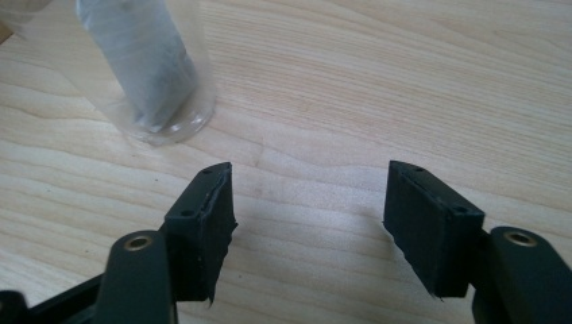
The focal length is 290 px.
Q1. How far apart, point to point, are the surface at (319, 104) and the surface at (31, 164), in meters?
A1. About 0.129 m, straight-line.

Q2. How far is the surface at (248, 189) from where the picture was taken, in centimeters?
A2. Approximately 11.8 cm.

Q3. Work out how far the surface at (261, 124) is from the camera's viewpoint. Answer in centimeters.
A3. Somewhere near 13.4 cm.

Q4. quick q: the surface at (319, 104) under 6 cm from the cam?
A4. No.

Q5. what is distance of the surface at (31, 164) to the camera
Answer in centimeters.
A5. Estimated at 12.5 cm.

